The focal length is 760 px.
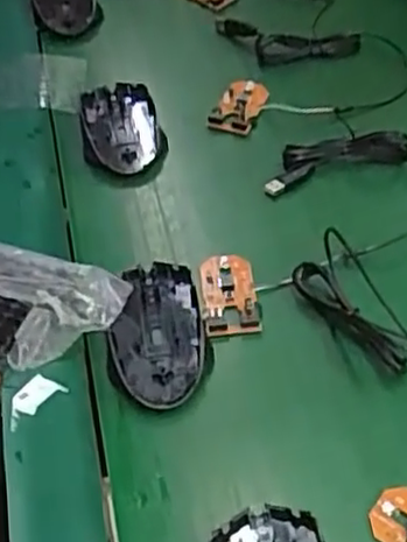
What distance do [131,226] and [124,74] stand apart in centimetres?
17.9

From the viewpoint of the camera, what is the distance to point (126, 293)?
20.10 inches

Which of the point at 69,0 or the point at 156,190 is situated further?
the point at 69,0

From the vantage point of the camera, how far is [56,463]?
0.443m

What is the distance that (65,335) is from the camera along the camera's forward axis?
482 millimetres

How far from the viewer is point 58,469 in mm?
441

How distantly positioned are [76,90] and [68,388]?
1.041 feet

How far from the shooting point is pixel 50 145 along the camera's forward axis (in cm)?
63.1

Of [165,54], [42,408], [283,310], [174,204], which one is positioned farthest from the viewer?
[165,54]

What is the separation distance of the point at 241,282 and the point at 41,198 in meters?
0.185

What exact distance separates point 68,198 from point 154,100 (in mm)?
128

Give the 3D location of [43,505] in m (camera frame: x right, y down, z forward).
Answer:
(-0.089, 0.131, 0.427)

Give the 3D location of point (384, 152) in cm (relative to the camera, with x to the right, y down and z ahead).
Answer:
(14.6, -9.6, 61.2)

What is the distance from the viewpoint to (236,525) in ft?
1.336

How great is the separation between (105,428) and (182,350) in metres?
0.071

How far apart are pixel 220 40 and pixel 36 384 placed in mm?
421

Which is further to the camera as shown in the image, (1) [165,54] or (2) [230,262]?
(1) [165,54]

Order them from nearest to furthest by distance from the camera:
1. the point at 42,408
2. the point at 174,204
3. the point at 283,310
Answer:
1. the point at 42,408
2. the point at 283,310
3. the point at 174,204

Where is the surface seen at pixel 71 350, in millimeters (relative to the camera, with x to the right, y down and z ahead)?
(-82, 50, 480)

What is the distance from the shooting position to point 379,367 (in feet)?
1.608

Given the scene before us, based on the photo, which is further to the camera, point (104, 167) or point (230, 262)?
point (104, 167)

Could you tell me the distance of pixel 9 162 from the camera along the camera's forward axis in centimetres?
61.4

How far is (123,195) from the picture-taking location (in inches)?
23.97
